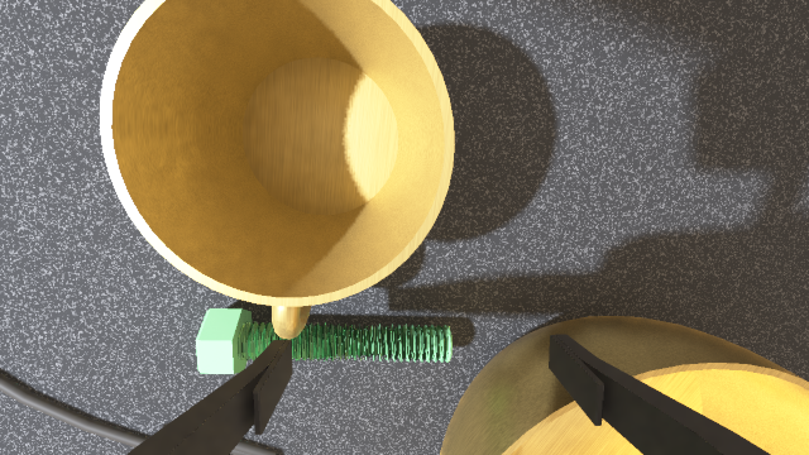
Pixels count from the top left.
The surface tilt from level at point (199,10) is 87°.
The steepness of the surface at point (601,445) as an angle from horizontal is 0°.
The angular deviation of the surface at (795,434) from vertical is 9°.
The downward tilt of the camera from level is 75°.
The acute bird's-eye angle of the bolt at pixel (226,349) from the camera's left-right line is 3°.
